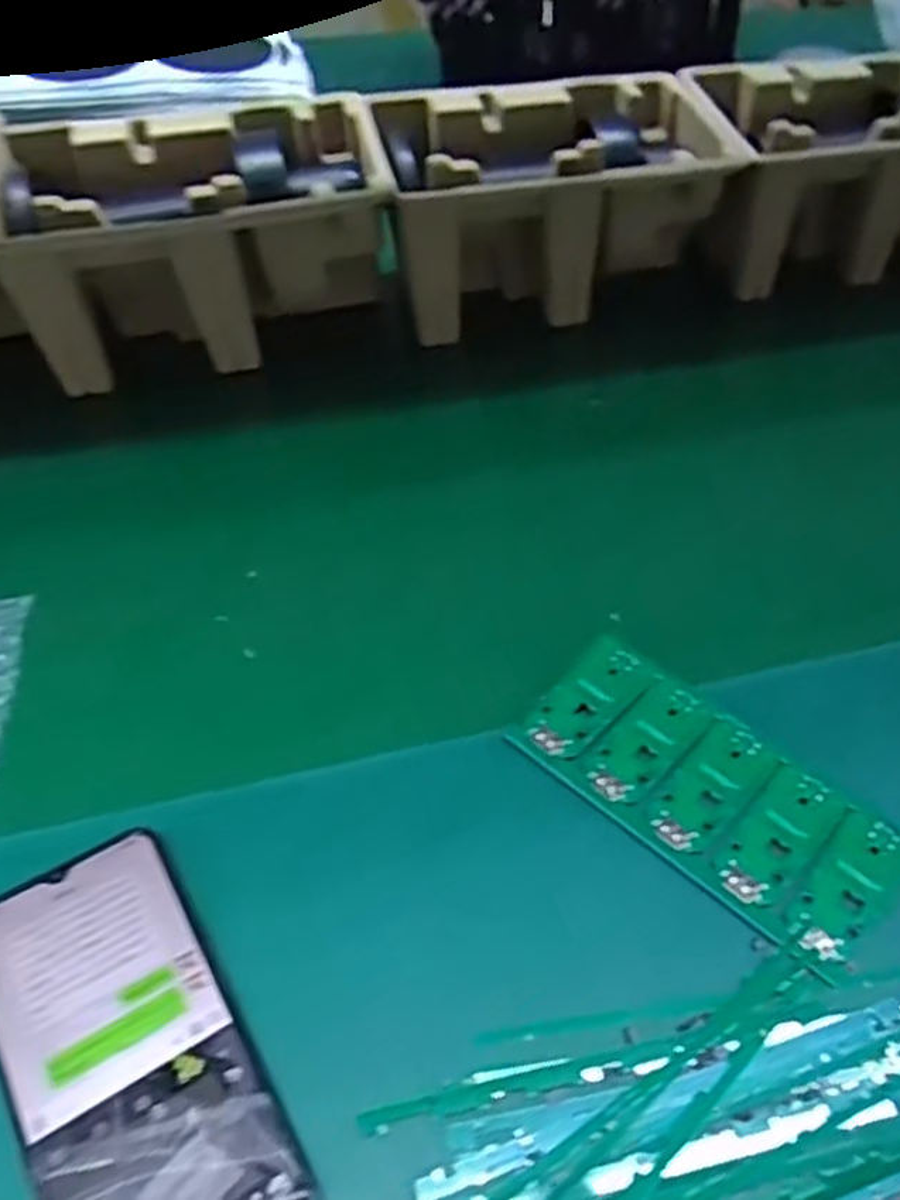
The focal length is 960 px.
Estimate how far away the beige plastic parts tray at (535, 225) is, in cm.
64.0
